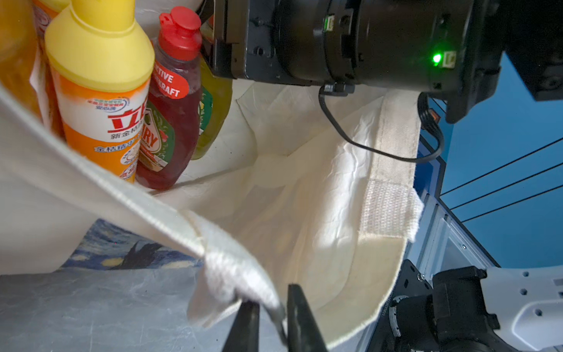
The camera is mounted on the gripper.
(1) Camera-to-spot at pixel [44, 14] range (millimetres)? Number only.
Solution: 140
(2) Is the spot at pixel [536, 284] farther from the camera than the spot at pixel [339, 40], or is it the other way around?
Solution: spot at pixel [536, 284]
(3) depth of the spot at pixel [104, 300]
I need it in millimetres. Number only.
Solution: 255
(4) Does the gap between the lens and the spot at pixel [485, 145] exceed 300 mm? Write 1 for yes and 0 for no.
Solution: 1
